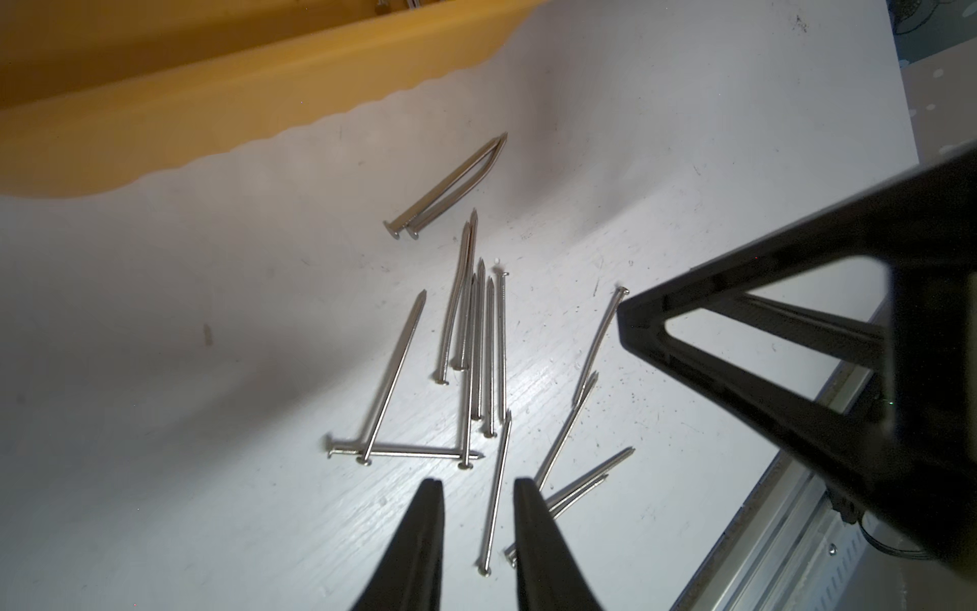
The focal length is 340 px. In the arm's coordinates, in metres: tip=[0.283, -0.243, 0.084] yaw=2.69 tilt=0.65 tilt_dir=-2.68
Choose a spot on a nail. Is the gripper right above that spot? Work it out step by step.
Nail: pixel (395, 367)
Where the gripper would land: (418, 419)
Offset right in the image ≈ -0.010 m
Offset up in the image ≈ 0.023 m
Image right, in the arm's axes = (cos(yaw), sin(yaw)) = (cos(2.69), sin(2.69)) = (-0.900, 0.436)
Image up, in the arm's axes = (-sin(yaw), cos(yaw)) = (-0.436, -0.900)
Move = offset right × image right + offset up × image up = -0.010 × (-0.900, 0.436) + 0.023 × (-0.436, -0.900) = (-0.001, -0.025) m
New position = tip + move = (0.283, -0.243) + (-0.001, -0.025) = (0.282, -0.268) m
Distance to move = √((-0.001)² + (-0.025)²) = 0.025 m
Lined up (within 0.02 m)? 0.025 ≥ 0.02, so no
